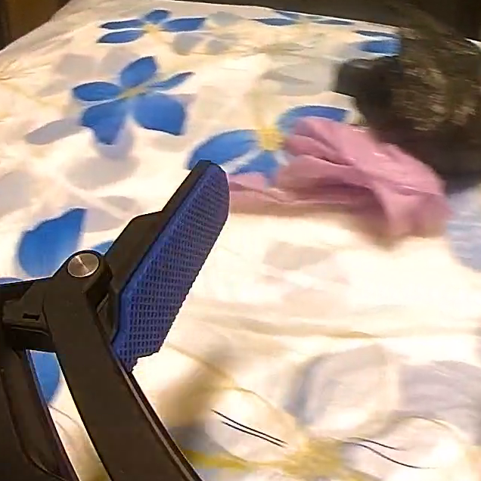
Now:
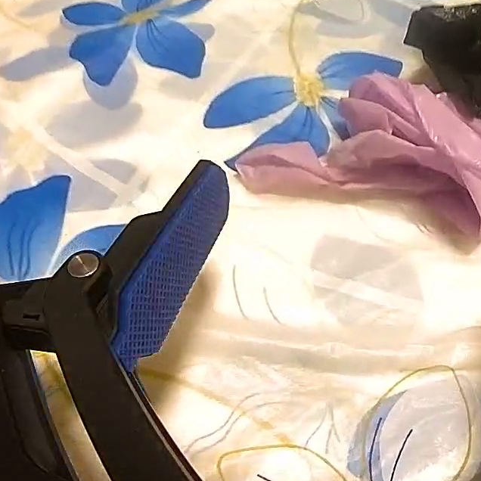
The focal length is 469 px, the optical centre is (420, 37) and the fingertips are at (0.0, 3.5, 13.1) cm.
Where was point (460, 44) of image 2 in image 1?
[376, 87]
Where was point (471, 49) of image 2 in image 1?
[381, 90]
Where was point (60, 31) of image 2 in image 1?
[71, 105]
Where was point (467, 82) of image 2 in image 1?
[384, 116]
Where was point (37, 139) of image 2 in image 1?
[59, 184]
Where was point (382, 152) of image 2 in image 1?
[311, 172]
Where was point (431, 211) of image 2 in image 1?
[361, 220]
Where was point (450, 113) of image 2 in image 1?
[365, 139]
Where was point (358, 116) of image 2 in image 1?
[295, 148]
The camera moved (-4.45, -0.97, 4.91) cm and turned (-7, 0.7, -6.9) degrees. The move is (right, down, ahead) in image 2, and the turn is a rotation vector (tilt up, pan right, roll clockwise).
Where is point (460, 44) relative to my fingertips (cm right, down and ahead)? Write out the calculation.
Same point in image 1: (376, 87)
Lens distortion: small
Corrected for the turn = (376, 87) rotated by (7, -0.7, 6.9) degrees = (368, 24)
Disparity in x = 368 - 460 = -92 px
Pixels from centre = 368 - 420 = -52 px
Depth = (focal length * move right - pixels from centre * move ahead) / disparity = (469 * (-4.45) - (-52) * 4.91) / (-92) = (-2087.05 - (-255.32)) / (-92) = -1831.73 / (-92) = 19.9 cm
Right of the camera = (x - centre x) * depth / focal length = (460 - 420) * 19.9 / 469 = 1.7 cm
Down from the camera = (y - centre y) * depth / focal length = (44 - 37) * 19.9 / 469 = 0.3 cm
Offset = (right, down, depth) - fingertips = (1.7, 0.3, 19.9) - (0.0, 3.5, 13.1) = (1.7, -3.2, 6.8) cm
Between the fingers? no
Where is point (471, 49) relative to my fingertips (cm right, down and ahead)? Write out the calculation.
Same point in image 1: (381, 90)
Lens distortion: small
Corrected for the turn = (381, 90) rotated by (7, -0.7, 6.9) degrees = (373, 27)
Disparity in x = 373 - 471 = -98 px
Pixels from centre = 373 - 420 = -47 px
Depth = (focal length * move right - pixels from centre * move ahead) / disparity = (469 * (-4.45) - (-47) * 4.91) / (-98) = (-2087.05 - (-230.77)) / (-98) = -1856.28 / (-98) = 18.9 cm
Right of the camera = (x - centre x) * depth / focal length = (471 - 420) * 18.9 / 469 = 2.1 cm
Down from the camera = (y - centre y) * depth / focal length = (49 - 37) * 18.9 / 469 = 0.5 cm
Offset = (right, down, depth) - fingertips = (2.1, 0.5, 18.9) - (0.0, 3.5, 13.1) = (2.1, -3.0, 5.8) cm
Between the fingers? no
